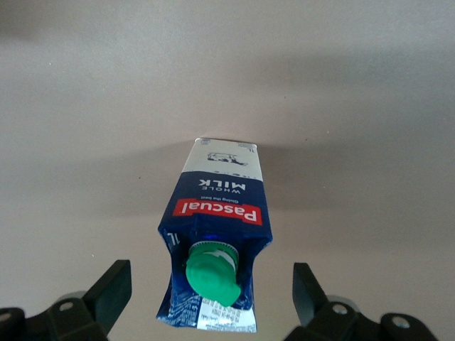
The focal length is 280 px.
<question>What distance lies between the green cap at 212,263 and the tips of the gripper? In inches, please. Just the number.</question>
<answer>0.5</answer>
